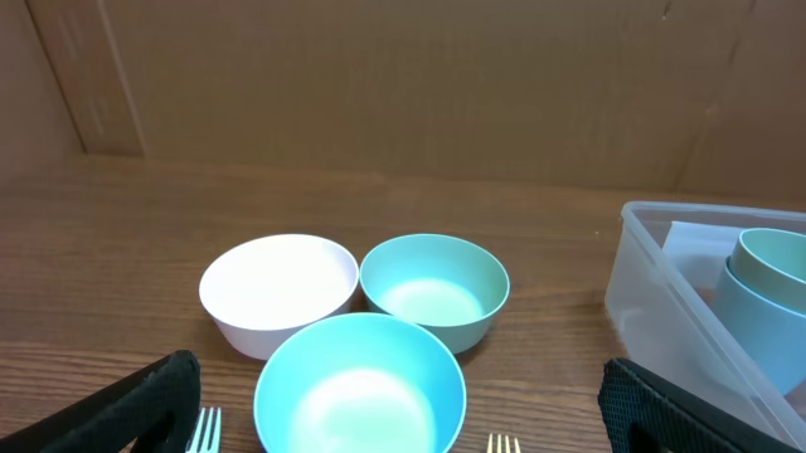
Can you tell me whether moving the gripper 20 inches forward would bring its fingertips beyond the green cup at (435, 281)? Return a boolean.
=> true
Which side should the gripper move toward to decrease its distance from the green cup at (435, 281)?
=> right
Is the blue bowl at (359, 391) to the left or right of the gripper in the image?
=> left
Down or up in the picture: which way must the green cup at (435, 281) go to end up at the blue bowl at (359, 391)?
=> down
Would the fingertips stop short of being level with the blue bowl at (359, 391) if the gripper moved 3.4 inches the way it points? Return a boolean.
=> true
